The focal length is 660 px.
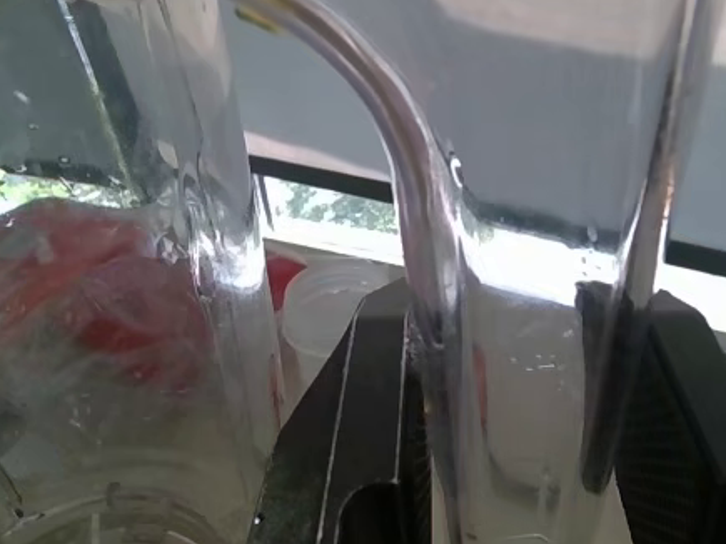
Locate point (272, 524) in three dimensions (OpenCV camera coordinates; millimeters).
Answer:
(-8, 22, 60)

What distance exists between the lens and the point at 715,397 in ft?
0.214

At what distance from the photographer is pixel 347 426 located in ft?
0.215

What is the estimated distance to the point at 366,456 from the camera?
6.3 centimetres

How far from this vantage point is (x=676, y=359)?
0.228 feet

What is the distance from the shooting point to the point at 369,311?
8.0cm

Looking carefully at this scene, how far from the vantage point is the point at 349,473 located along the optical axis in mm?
62

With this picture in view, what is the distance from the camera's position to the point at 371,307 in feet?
0.264

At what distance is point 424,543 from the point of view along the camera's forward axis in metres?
0.066

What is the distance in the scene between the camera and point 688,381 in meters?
0.067
